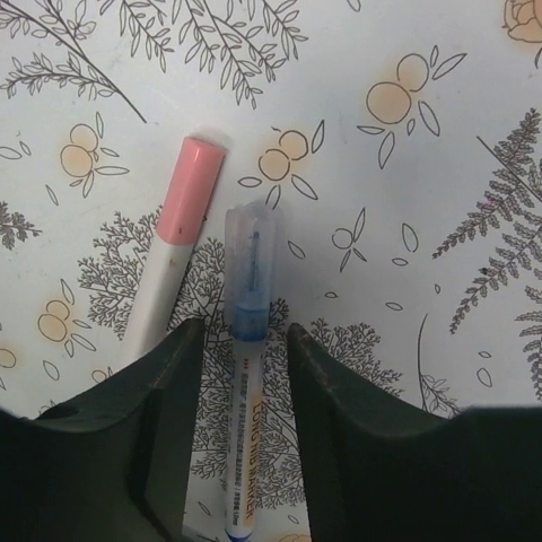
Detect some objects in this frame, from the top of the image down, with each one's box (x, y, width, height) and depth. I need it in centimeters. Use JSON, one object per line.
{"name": "pink and white marker", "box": [116, 137, 109, 233], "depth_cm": 13.0}
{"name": "blue and white pen", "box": [225, 202, 52, 340], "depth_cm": 13.5}

